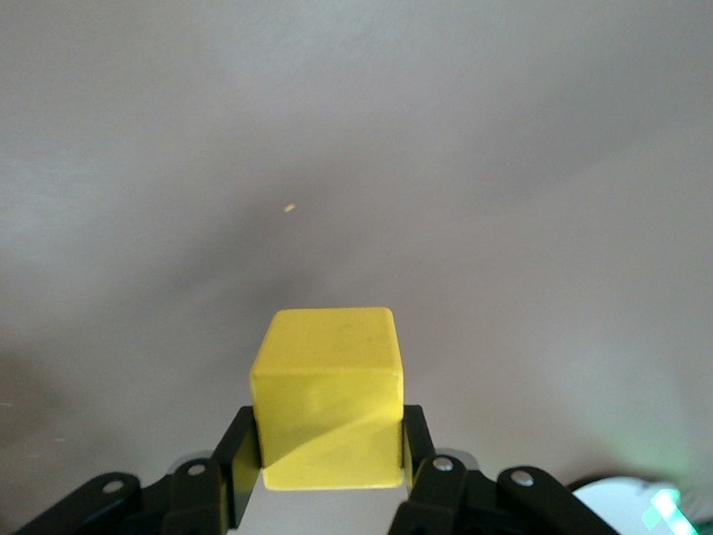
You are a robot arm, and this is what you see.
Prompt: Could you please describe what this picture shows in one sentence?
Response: A black gripper holds a yellow block between its fingers above a plain grey surface, with a white rounded object and a greenish light at the lower right.

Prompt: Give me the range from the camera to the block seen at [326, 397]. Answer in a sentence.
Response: I'd estimate 13.6 cm.

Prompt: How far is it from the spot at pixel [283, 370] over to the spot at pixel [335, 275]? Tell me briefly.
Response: Just about 22.8 cm.

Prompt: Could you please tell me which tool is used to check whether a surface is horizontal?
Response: A spirit level

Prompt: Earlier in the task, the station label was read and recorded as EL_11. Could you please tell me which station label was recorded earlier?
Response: EL_11

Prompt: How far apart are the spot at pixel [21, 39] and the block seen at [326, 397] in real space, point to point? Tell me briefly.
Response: Close to 31.0 cm.

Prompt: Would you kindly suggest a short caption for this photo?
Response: Gripper holding a yellow block

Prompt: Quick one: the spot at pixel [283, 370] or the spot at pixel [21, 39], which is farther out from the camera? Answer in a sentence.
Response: The spot at pixel [21, 39] is further.

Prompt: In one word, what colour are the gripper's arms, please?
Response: Black

